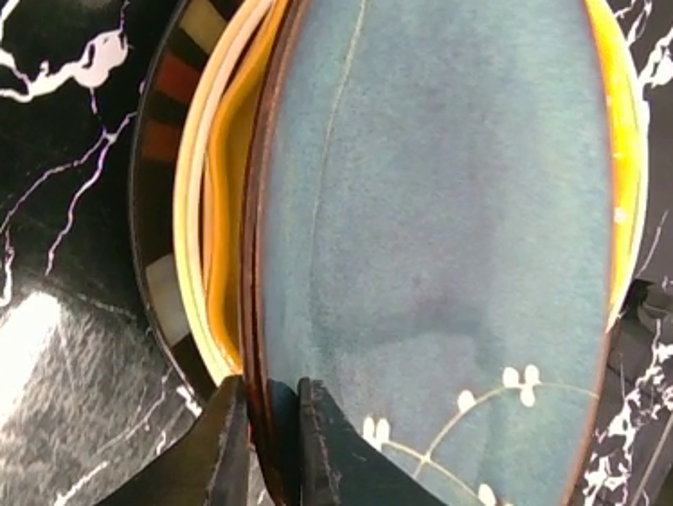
Operator: what is the distance from camera to pixel (627, 382) minus the distance to pixel (47, 496)
[cm]
Robot: 17.6 centimeters.
Operator: From this vantage point, how far off is pixel (260, 271)? [cm]
Robot: It's roughly 13.9 centimeters from the lens.
Operator: Is it the case that pixel (310, 254) lies farther from the camera than pixel (139, 42)? (yes/no)
Robot: No
Operator: What distance separates pixel (585, 487) from the camera? [cm]
Robot: Depth: 40.6 centimeters.
Operator: How long would a straight line from pixel (310, 254) to pixel (139, 42) be? [cm]
Robot: Best guess: 11.7 centimeters.
Operator: Depth reading at pixel (56, 251)? [cm]
Robot: Approximately 22.2 centimeters.
Operator: Find the distance between pixel (47, 496) and pixel (56, 251). [cm]
Robot: Roughly 8.7 centimeters.
